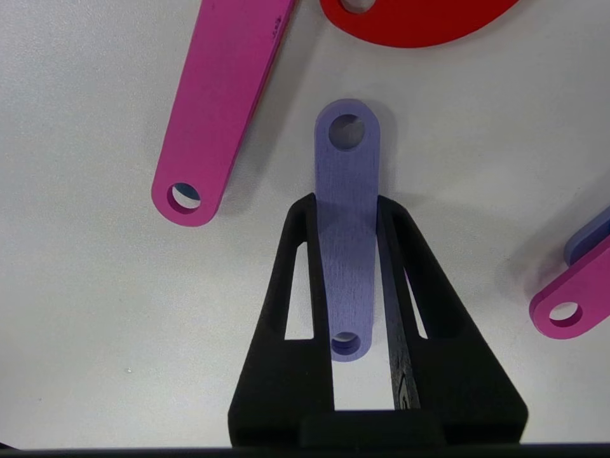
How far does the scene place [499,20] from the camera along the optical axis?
101 mm

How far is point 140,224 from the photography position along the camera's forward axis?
0.14 m

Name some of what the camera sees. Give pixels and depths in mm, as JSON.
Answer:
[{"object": "pink strip", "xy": [219, 108], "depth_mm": 108}, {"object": "red curve", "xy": [415, 22], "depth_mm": 98}, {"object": "short purple strip", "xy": [347, 254], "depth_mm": 119}]

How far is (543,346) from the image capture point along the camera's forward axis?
0.14 m

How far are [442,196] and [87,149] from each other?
0.11m

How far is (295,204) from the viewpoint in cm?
12.1

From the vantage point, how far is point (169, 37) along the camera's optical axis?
0.364 feet

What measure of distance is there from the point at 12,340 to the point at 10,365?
15 millimetres

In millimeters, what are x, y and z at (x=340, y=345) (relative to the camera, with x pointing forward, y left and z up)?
(137, -12, -39)

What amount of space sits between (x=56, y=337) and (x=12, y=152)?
7.5 centimetres

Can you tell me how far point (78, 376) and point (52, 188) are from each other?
8.4cm

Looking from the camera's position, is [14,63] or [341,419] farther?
[14,63]

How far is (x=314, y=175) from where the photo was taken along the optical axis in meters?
0.12

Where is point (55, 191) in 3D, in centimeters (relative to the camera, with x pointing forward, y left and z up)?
(13.5, 8.1, 1.2)

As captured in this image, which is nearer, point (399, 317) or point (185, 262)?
point (399, 317)

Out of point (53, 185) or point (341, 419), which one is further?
point (53, 185)

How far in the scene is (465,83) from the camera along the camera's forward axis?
108 millimetres

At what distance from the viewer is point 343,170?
0.369 ft
